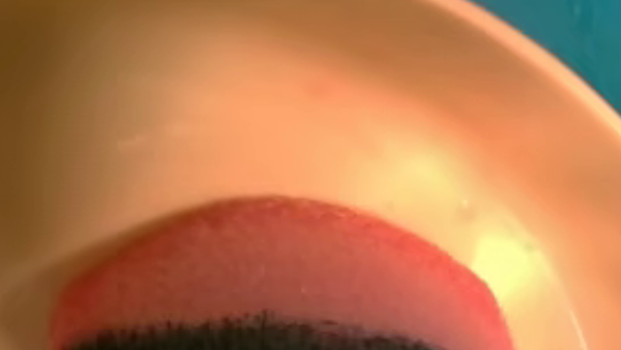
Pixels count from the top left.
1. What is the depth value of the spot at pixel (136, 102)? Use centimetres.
Around 8.1 centimetres.
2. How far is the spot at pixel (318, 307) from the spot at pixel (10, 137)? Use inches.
Around 1.5 inches.
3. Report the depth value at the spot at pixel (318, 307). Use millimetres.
Around 87 millimetres.
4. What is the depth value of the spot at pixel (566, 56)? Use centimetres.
Around 9.7 centimetres.
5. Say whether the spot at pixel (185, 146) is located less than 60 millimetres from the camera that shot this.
Nope.
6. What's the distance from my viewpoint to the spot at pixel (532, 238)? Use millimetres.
Around 101 millimetres.
